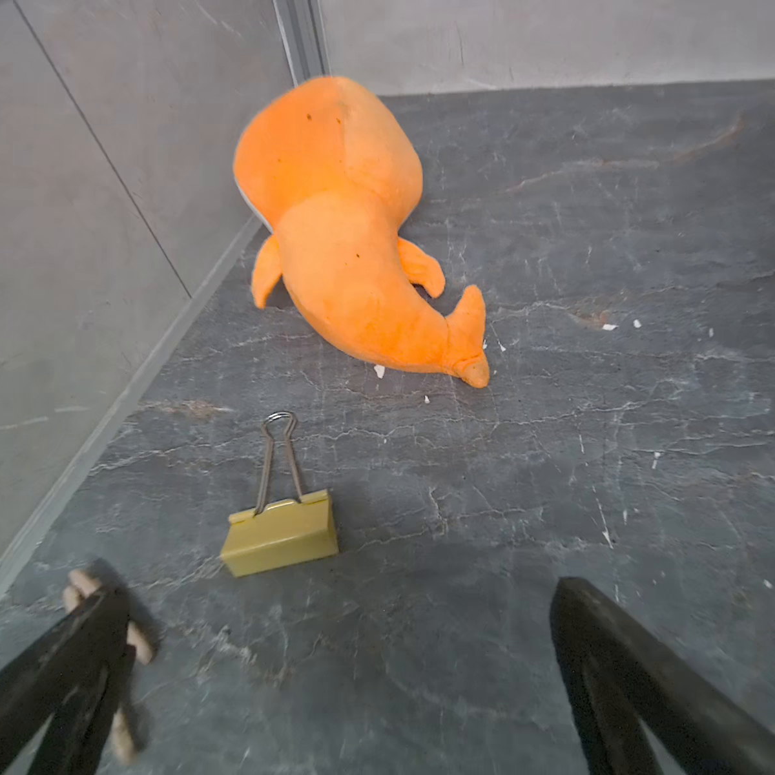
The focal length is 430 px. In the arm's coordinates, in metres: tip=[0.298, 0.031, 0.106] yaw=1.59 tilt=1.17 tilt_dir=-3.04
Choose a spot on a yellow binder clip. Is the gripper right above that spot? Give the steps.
Yellow binder clip: pixel (281, 534)
Going straight down, the gripper lands at: (391, 678)
Gap right in the image ~ -0.045 m
Gap up in the image ~ 0.051 m
Image right, in the arm's axes = (cos(yaw), sin(yaw)) = (cos(1.59), sin(1.59)) = (-0.019, 1.000)
Image up, in the arm's axes = (-sin(yaw), cos(yaw)) = (-1.000, -0.019)
Move = gap right * image right + gap up * image up = -0.045 * (-0.019, 1.000) + 0.051 * (-1.000, -0.019) = (-0.050, -0.046) m
New position = tip + move = (0.298, 0.031) + (-0.050, -0.046) = (0.248, -0.015) m
Distance to move = sqrt((-0.050)**2 + (-0.046)**2) = 0.068 m
Lined up (within 0.02 m)? 0.068 >= 0.02, so no
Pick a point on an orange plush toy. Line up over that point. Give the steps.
Orange plush toy: pixel (328, 165)
Going straight down, the gripper lands at: (391, 678)
Gap right in the image ~ -0.011 m
Gap up in the image ~ 0.226 m
Image right, in the arm's axes = (cos(yaw), sin(yaw)) = (cos(1.59), sin(1.59)) = (-0.019, 1.000)
Image up, in the arm's axes = (-sin(yaw), cos(yaw)) = (-1.000, -0.019)
Move = gap right * image right + gap up * image up = -0.011 * (-0.019, 1.000) + 0.226 * (-1.000, -0.019) = (-0.226, -0.015) m
New position = tip + move = (0.298, 0.031) + (-0.226, -0.015) = (0.072, 0.016) m
Distance to move = sqrt((-0.226)**2 + (-0.015)**2) = 0.226 m
Lined up to begin with (within 0.02 m)? 0.226 >= 0.02, so no
